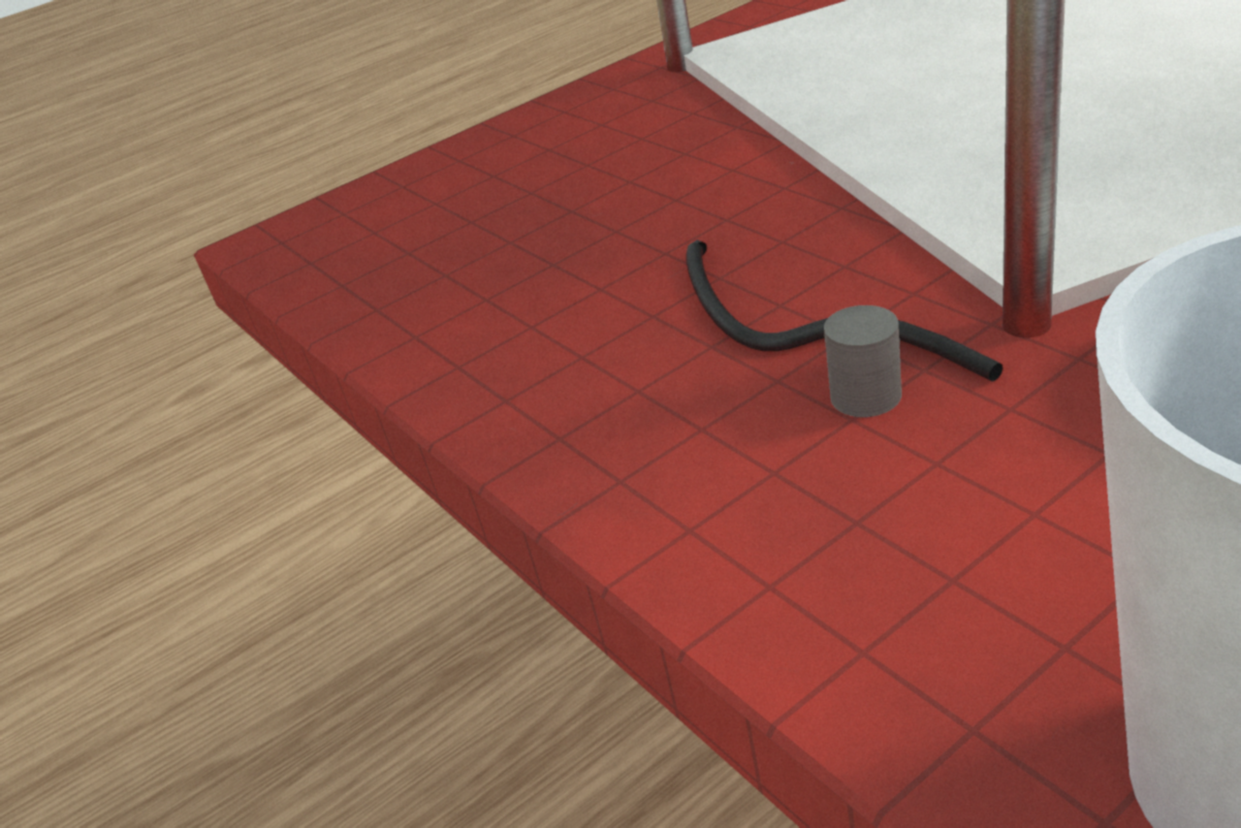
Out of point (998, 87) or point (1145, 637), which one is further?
point (998, 87)

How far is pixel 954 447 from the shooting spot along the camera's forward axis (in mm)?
301

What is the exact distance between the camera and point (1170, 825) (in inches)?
7.88

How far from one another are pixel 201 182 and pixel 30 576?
3.815 ft

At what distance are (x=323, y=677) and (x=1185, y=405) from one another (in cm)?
107.5

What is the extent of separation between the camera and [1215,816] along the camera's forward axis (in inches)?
7.32

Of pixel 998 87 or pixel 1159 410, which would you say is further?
pixel 998 87

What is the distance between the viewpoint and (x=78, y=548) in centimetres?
140.9

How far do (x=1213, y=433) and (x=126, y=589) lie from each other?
4.357 feet

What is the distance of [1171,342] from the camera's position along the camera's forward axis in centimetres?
18.6

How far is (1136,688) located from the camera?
0.190m

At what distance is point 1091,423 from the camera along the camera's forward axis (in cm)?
29.9

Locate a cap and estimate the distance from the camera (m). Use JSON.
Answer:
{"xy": [863, 360], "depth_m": 0.306}

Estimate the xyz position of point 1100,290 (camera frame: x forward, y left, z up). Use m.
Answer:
(0.341, -0.142, 0.037)

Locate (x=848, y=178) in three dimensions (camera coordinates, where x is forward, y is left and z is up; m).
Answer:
(0.422, -0.084, 0.086)

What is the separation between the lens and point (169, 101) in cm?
280.9

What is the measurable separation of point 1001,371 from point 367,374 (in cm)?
20.1

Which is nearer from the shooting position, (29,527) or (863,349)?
(863,349)
